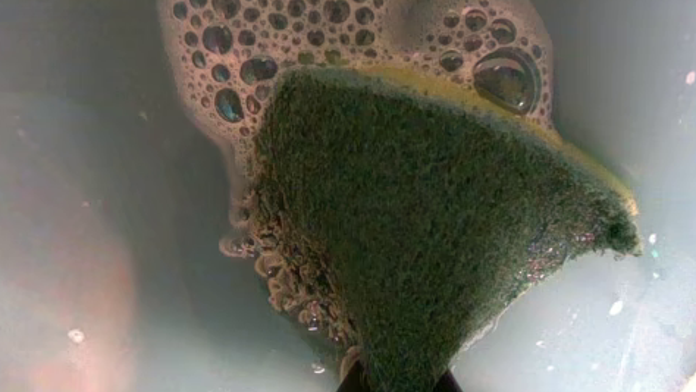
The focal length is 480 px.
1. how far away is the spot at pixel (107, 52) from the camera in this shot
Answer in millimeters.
Around 80 mm.
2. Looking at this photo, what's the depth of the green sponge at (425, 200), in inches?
Maybe 2.9 in.
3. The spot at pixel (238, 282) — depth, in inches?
The depth is 3.7 in.
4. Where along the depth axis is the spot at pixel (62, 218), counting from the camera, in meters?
Around 0.089 m.
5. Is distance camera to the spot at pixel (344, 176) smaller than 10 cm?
yes
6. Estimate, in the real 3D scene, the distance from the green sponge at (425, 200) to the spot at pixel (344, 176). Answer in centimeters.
1.3 cm
